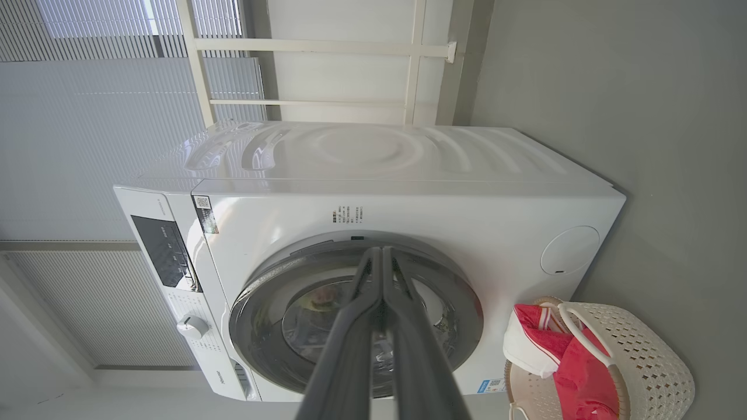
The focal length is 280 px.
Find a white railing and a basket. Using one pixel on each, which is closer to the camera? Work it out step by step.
White railing: pixel (413, 50), depth ~ 99.3 cm
Basket: pixel (652, 378), depth ~ 32.6 cm
Compare the depths: 32.6 < 99.3
Answer: basket
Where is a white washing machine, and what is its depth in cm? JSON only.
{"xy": [260, 209], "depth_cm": 41.0}
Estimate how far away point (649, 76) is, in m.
0.411
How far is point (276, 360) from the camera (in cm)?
54.9
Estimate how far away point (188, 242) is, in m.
0.433
